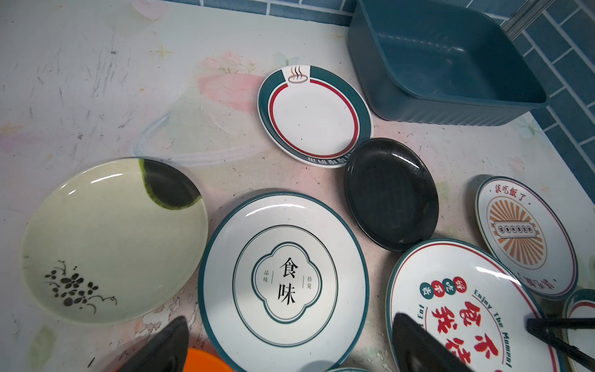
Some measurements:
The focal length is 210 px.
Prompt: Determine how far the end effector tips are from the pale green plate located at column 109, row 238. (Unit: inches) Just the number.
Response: 8.6

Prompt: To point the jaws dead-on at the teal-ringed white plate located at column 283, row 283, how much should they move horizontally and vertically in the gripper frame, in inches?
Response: left by 0.2 and down by 3.6

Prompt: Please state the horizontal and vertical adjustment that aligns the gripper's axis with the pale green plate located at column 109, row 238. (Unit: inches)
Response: left by 7.1 and down by 1.4

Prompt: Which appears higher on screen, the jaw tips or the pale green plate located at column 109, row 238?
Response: the pale green plate located at column 109, row 238

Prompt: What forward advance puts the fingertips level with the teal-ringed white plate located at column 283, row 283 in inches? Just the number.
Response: 4.4

